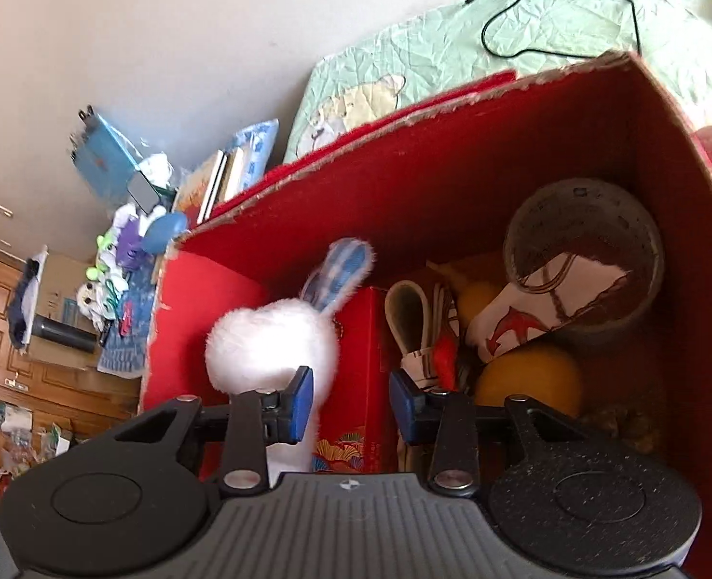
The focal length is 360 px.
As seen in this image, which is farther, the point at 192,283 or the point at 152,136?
the point at 152,136

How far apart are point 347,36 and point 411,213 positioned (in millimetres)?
425

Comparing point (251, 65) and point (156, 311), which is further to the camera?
point (251, 65)

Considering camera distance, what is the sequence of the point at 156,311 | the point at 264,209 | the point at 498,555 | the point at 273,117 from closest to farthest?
the point at 498,555 → the point at 264,209 → the point at 156,311 → the point at 273,117

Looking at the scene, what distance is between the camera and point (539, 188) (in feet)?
0.542

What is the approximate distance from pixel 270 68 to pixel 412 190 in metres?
0.497

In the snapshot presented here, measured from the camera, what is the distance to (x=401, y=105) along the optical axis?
34.5cm

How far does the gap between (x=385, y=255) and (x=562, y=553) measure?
8.60 inches

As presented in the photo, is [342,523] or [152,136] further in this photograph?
[152,136]

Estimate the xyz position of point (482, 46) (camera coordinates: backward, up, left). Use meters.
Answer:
(-0.307, 0.263, -0.137)

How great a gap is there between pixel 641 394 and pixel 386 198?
0.593ft

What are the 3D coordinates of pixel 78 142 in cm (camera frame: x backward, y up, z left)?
(-65.1, 37.1, 69.9)

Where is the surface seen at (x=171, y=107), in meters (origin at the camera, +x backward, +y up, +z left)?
(-0.600, 0.371, 0.376)

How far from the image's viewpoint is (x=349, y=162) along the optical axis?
168 millimetres

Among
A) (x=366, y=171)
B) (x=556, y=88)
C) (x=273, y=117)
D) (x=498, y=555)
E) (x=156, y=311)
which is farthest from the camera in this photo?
(x=273, y=117)

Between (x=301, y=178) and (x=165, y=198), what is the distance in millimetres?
620

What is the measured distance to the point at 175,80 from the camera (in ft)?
1.750

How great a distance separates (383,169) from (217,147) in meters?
0.676

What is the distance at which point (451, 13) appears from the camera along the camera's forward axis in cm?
35.7

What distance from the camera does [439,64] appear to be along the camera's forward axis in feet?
1.101

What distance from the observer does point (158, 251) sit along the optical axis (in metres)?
0.536

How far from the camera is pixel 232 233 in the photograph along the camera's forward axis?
241 millimetres

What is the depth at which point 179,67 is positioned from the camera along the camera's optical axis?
0.507 meters
